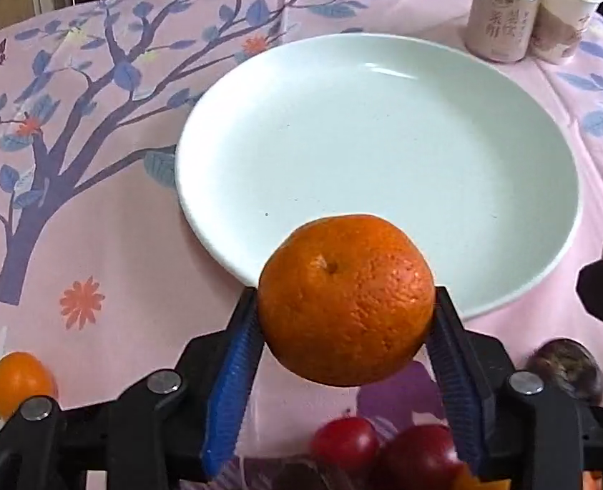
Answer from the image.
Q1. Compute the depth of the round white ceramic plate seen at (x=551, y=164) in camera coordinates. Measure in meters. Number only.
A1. 0.26

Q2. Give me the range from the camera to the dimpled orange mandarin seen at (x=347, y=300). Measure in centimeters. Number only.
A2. 10

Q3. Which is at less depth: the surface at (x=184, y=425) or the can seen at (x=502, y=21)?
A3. surface at (x=184, y=425)

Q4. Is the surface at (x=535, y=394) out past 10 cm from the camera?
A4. no

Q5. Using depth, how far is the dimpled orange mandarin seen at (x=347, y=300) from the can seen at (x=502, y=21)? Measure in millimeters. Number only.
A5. 359

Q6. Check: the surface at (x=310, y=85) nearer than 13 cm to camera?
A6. no

